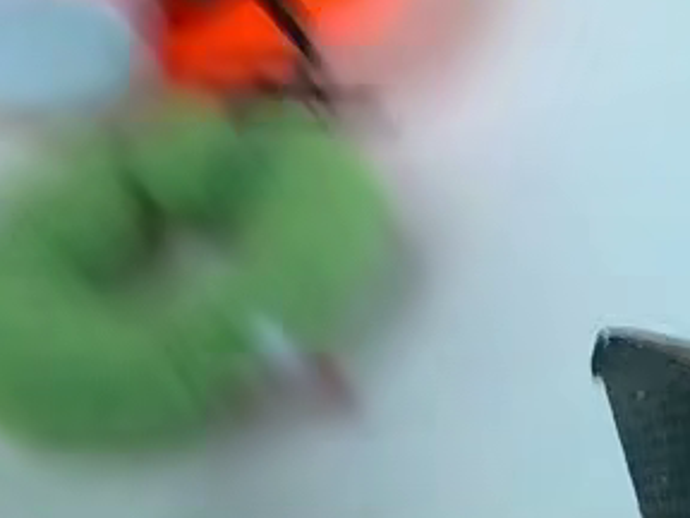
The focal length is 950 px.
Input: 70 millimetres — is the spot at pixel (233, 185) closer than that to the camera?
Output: no
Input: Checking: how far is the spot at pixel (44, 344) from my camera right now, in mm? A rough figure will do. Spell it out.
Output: one hundred thirty-six millimetres
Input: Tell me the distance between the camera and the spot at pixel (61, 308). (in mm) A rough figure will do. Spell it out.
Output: one hundred forty millimetres
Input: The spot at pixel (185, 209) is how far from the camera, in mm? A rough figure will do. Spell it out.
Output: one hundred forty-nine millimetres
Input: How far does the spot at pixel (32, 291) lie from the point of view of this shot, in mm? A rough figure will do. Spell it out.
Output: one hundred forty-one millimetres
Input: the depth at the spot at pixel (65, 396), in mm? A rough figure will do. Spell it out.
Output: one hundred thirty-six millimetres
